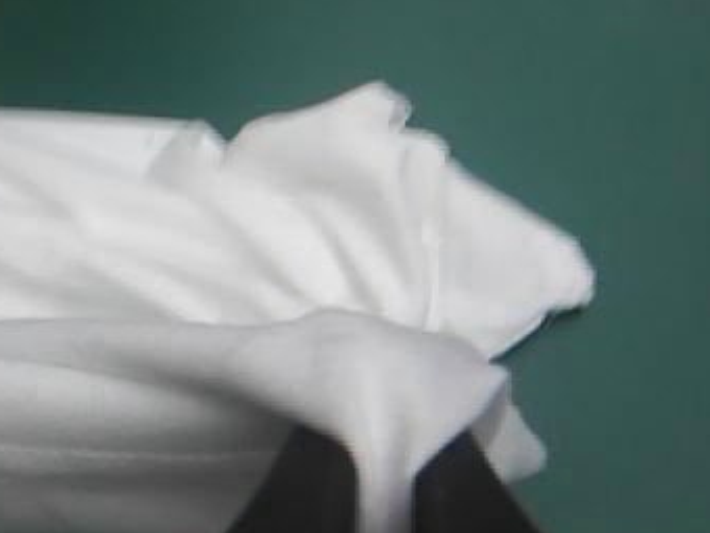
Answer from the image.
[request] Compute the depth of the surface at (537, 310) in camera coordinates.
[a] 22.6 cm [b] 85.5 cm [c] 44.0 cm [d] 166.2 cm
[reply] [c]
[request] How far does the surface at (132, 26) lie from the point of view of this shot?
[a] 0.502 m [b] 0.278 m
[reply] [a]
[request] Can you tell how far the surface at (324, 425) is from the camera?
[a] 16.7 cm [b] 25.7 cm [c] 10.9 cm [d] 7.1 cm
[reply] [c]
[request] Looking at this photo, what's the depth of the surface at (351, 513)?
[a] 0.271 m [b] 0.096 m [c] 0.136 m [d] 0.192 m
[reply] [b]
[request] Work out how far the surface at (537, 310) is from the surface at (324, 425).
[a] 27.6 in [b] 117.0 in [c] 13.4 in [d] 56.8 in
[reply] [c]
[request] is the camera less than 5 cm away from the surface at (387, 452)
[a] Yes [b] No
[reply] [b]
